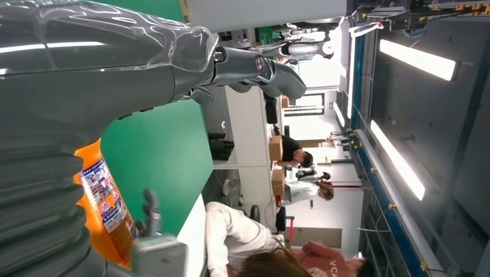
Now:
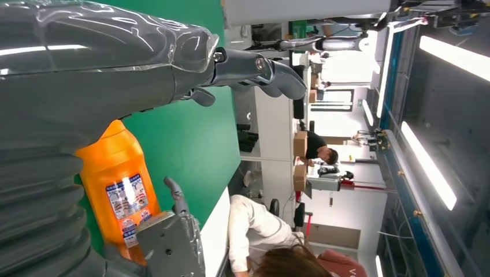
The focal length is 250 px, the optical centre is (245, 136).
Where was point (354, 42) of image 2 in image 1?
[318, 45]
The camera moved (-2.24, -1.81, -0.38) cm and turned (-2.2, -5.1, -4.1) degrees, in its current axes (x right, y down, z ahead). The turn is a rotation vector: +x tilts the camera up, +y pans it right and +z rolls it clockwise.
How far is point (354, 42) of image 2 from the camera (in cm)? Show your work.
In image 1: (318, 45)
Lens distortion: small
Corrected for the turn = (318, 45) rotated by (2.2, 5.1, 4.1) degrees = (351, 37)
Parallax in y = 37 - 42 = -5 px, too small to triangulate
Estimated depth ~ 140.1 cm
